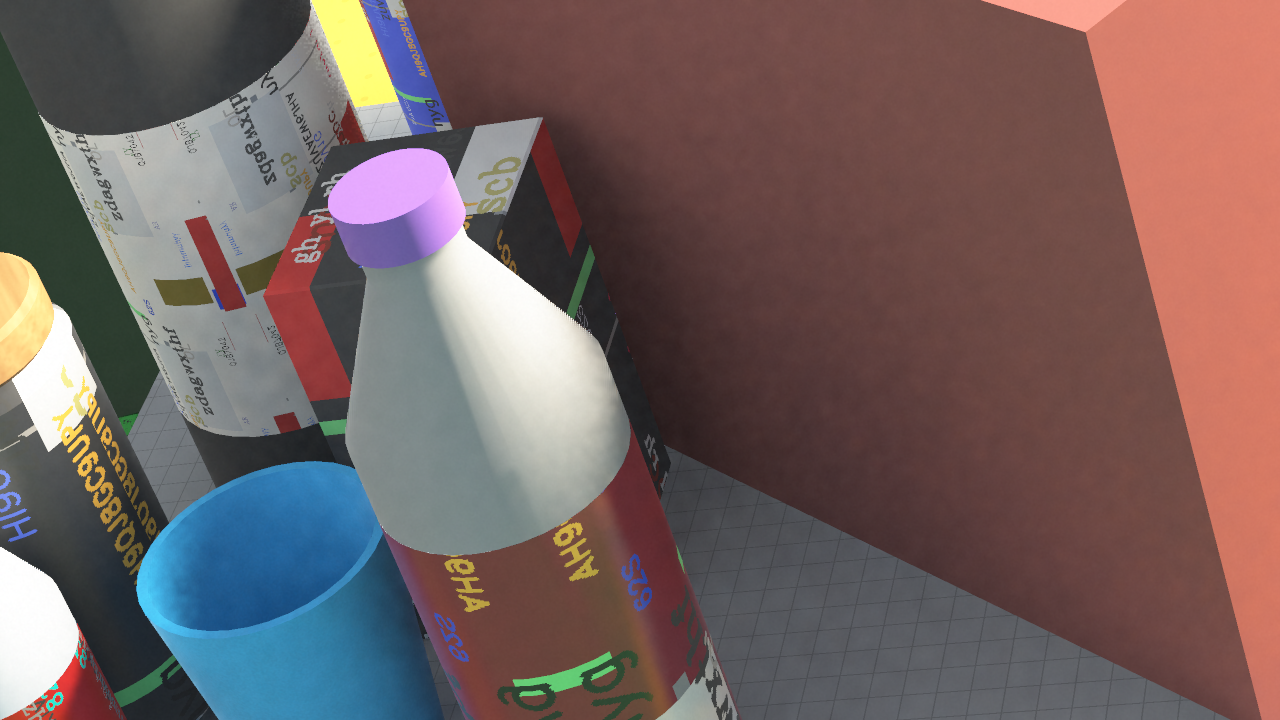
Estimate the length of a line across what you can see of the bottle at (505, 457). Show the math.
Real span ≈ 6.6 cm
Edge pixels: (373, 508), (625, 412)
Span in pixels = √((625 − 373)² + (508 − 412)²) = 270 px
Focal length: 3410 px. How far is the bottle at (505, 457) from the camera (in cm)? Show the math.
Depth = focal length × real span ÷ span in pixels = 3410 × 6.6 ÷ 270 = 83.4 cm
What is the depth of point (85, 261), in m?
2.813
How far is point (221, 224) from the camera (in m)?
1.008
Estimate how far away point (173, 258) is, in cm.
101.6
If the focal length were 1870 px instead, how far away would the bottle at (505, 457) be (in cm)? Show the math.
Depth = focal length × real span ÷ span in pixels = 1870 × 6.6 ÷ 270 = 45.7 cm
